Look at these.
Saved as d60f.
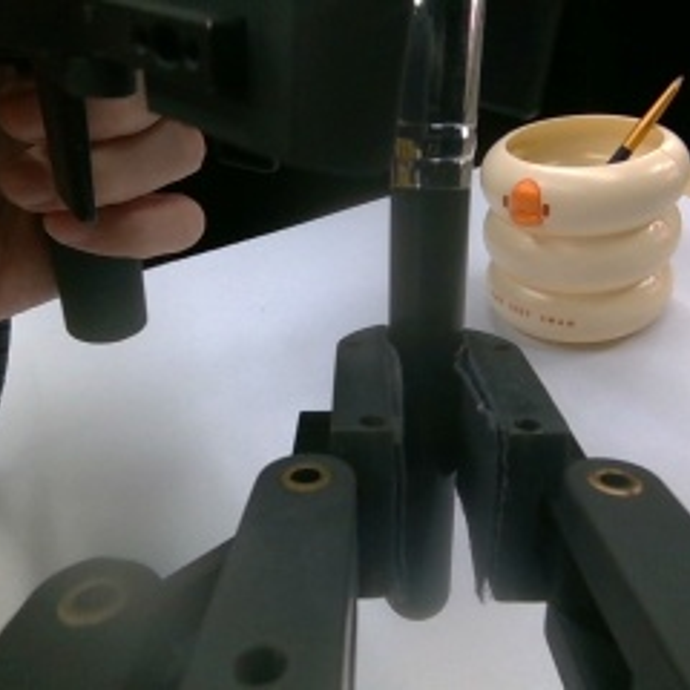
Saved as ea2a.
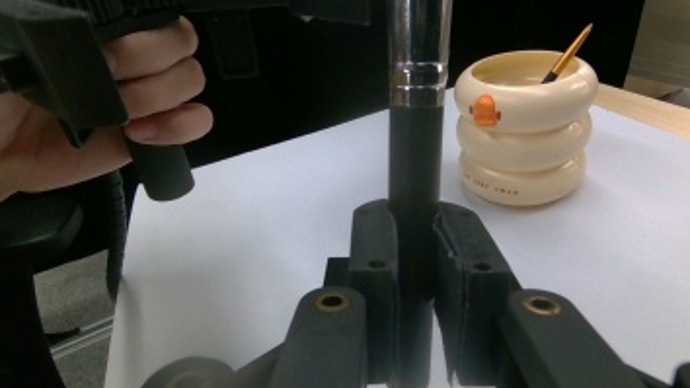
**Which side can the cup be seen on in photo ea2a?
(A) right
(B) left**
A

